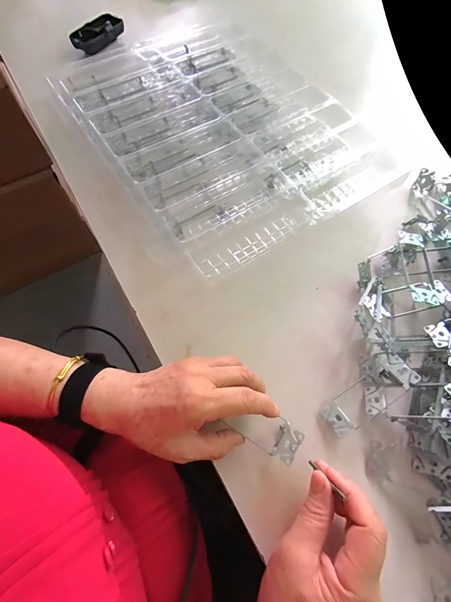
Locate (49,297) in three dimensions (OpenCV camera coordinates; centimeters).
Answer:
(-83.2, -1.6, 135.6)

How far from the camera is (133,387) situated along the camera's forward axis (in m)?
0.27

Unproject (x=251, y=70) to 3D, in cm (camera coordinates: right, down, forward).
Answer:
(4.5, -40.3, 50.3)

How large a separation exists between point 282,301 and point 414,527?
0.26 metres

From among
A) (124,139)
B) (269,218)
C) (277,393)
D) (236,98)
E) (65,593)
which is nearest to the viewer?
(65,593)

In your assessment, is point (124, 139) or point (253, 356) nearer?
point (253, 356)

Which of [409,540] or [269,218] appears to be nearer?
[409,540]

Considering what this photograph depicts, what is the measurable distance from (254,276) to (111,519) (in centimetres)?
28.1

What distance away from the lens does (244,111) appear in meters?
0.44

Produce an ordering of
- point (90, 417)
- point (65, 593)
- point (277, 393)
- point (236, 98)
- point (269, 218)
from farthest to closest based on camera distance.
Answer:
1. point (236, 98)
2. point (269, 218)
3. point (277, 393)
4. point (90, 417)
5. point (65, 593)

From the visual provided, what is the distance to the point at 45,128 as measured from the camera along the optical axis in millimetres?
533

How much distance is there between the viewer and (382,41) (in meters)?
0.65

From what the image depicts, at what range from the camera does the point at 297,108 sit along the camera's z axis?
463 millimetres

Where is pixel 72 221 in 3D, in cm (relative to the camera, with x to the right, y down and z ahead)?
(-56.5, -29.3, 106.4)

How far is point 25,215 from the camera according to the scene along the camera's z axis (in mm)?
973

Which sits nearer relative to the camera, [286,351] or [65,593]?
[65,593]

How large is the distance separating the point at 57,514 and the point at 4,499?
33 mm

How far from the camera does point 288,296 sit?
36.5 centimetres

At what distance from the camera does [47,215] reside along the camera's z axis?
100.6 cm

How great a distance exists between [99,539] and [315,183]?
44.6cm

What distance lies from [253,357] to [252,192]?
22.2cm

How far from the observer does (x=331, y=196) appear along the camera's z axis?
399 mm

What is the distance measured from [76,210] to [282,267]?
93.6 centimetres
